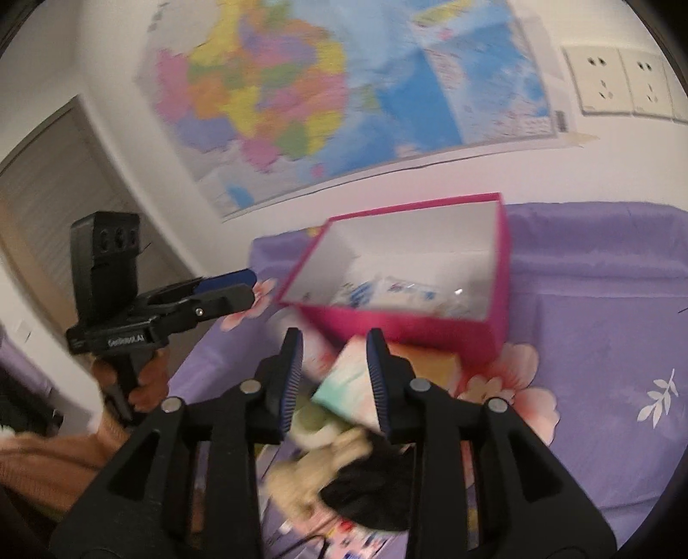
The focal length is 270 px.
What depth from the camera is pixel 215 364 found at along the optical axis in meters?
0.48

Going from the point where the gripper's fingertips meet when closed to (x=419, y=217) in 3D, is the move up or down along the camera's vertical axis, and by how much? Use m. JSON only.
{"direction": "up", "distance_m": 0.109}

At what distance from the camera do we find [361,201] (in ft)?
1.56

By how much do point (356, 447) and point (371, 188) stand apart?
0.39 m

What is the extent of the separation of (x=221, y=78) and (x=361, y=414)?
0.61 m

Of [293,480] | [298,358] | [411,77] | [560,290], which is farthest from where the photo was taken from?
[411,77]

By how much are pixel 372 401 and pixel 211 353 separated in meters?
0.43

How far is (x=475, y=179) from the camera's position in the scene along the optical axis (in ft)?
1.05

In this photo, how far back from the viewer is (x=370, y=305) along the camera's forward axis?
338 mm

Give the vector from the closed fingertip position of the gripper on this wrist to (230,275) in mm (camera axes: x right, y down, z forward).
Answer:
(-94, -31, 96)

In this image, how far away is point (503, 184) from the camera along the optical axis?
300mm

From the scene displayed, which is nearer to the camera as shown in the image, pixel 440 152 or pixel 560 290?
pixel 560 290

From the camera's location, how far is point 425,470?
44 millimetres

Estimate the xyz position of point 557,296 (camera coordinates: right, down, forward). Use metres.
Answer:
(0.266, 0.032, 0.229)

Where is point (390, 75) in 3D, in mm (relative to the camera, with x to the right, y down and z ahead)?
(75, -256, 274)

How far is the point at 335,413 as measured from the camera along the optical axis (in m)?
0.24

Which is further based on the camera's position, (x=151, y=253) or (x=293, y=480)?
(x=151, y=253)

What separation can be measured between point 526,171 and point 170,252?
1.61 m

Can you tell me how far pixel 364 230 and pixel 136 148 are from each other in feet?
3.76

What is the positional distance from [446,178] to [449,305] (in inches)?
7.36

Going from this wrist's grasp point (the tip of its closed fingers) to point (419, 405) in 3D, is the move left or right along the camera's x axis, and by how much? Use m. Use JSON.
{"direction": "right", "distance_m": 0.025}

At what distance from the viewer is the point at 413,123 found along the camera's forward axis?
31.2 cm

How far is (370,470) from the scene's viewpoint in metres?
0.16

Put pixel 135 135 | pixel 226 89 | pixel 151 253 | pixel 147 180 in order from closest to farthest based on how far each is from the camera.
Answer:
pixel 226 89 < pixel 135 135 < pixel 147 180 < pixel 151 253

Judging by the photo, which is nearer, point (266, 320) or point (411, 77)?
point (411, 77)

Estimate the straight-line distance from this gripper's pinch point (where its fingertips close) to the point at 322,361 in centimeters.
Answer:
18.4

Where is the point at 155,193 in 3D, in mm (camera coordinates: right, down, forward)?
(-896, -385, 1073)
